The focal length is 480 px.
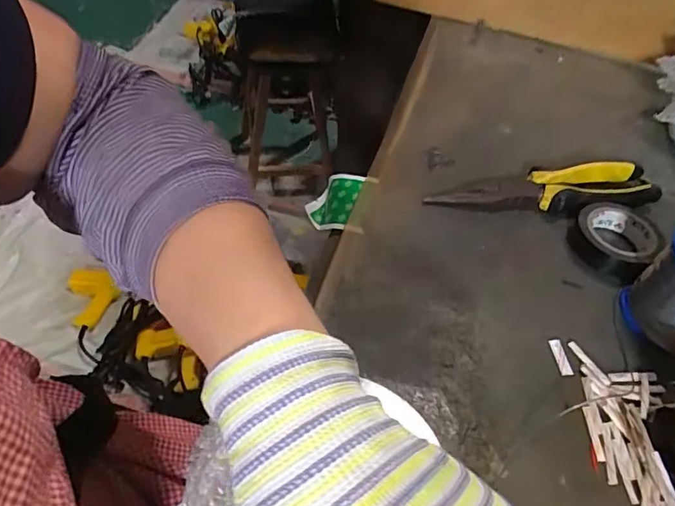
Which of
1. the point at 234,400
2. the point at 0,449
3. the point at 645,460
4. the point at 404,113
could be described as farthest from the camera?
the point at 404,113

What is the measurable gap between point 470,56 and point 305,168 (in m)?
0.92

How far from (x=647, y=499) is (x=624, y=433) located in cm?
3.4

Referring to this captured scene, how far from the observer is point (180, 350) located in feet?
3.34

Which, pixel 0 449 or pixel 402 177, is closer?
pixel 0 449

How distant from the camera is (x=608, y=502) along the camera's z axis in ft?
0.81

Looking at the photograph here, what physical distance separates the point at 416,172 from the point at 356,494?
0.30 metres

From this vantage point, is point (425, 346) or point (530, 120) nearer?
point (425, 346)

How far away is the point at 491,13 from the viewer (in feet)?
2.35

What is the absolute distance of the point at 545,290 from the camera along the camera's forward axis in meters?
0.34

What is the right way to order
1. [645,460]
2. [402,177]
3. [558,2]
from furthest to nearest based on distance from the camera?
1. [558,2]
2. [402,177]
3. [645,460]

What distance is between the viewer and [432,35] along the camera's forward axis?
1.770ft

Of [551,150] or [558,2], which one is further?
[558,2]

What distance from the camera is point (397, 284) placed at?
0.33 m

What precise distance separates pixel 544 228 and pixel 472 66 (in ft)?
0.93

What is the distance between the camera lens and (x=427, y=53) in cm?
52.0

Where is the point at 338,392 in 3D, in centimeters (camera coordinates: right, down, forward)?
(0.0, 4.4, 15.3)

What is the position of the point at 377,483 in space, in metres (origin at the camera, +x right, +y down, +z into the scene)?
(0.011, 0.061, 0.127)

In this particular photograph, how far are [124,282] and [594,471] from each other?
265mm

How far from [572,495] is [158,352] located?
0.94 m

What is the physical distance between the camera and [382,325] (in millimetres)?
311

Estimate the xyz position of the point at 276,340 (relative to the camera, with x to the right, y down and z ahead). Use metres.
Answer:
(-0.020, 0.028, 0.156)

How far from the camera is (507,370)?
11.35 inches
